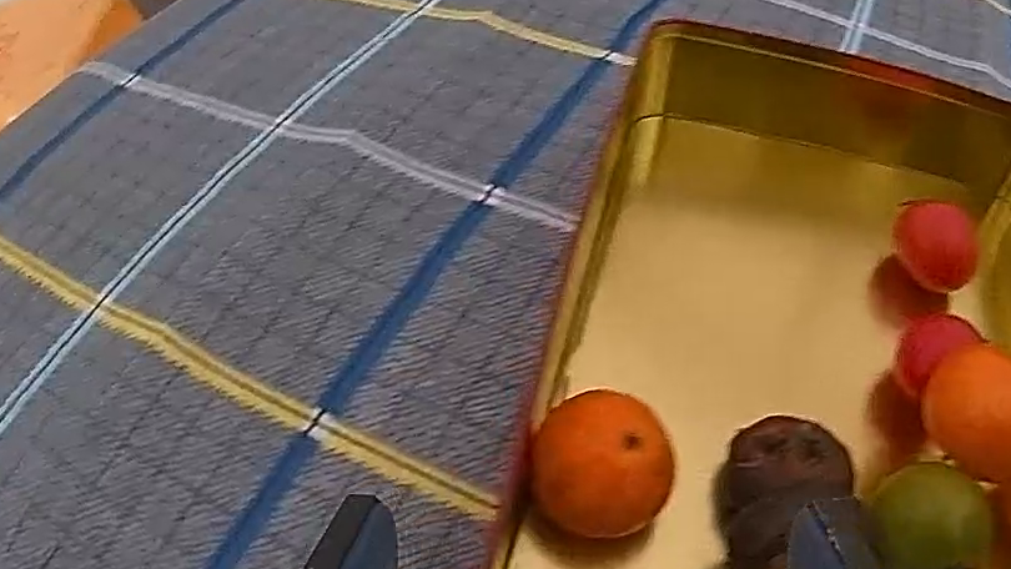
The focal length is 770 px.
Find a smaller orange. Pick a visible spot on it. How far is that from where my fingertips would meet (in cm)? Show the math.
Where the fingertips would meet: pixel (587, 509), depth ≈ 13.1 cm
Smaller orange: pixel (602, 458), depth ≈ 18.1 cm
Ahead = object depth − fingertip depth = 18.1 − 13.1 = 5.0 cm
Right of the fingertips ≈ 0.4 cm
Down from the fingertips ≈ 0.1 cm
Total distance = √(ahead² + right² + down²) = √(5.0² + 0.4² + 0.1²) = 5.0 cm
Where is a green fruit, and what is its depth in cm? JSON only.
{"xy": [935, 520], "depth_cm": 17.5}
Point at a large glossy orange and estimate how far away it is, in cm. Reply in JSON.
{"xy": [991, 419], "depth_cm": 18.0}
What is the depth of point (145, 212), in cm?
26.4
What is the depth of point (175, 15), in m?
0.356
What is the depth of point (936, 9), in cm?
41.8
